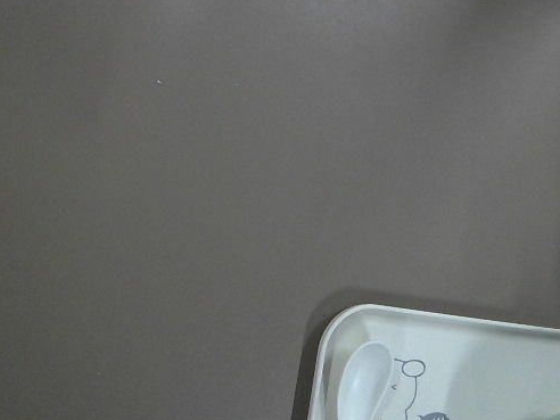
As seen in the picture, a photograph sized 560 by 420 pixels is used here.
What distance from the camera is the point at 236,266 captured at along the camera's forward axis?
1.101 ft

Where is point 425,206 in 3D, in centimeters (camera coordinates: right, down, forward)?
(10.6, -0.3, 38.5)

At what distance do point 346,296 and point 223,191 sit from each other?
110 millimetres

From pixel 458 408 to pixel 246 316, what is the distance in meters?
0.18

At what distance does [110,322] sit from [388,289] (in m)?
0.18

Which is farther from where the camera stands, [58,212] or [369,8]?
[369,8]

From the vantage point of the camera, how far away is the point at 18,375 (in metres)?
0.29

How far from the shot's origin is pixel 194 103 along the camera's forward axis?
1.077 feet

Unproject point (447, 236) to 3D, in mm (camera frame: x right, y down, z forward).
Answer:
(124, 19, 391)

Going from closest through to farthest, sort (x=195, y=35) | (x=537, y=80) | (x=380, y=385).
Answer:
(x=195, y=35) < (x=380, y=385) < (x=537, y=80)

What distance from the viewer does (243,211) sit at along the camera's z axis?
33.8cm

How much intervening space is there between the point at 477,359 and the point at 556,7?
294 mm

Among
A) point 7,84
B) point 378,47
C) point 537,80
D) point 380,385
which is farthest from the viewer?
point 537,80

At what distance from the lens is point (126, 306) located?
31.3cm

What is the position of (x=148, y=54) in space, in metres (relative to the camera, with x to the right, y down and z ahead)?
(-0.080, -0.095, 0.319)

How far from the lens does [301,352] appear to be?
349 mm

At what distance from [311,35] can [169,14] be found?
95 mm

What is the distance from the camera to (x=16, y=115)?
0.967 feet

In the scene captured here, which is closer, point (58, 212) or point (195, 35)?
point (58, 212)

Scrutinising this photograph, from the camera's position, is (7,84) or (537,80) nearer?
(7,84)

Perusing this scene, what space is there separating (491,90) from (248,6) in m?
0.20

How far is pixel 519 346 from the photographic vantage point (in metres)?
0.41

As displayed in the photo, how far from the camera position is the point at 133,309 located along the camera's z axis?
0.32m
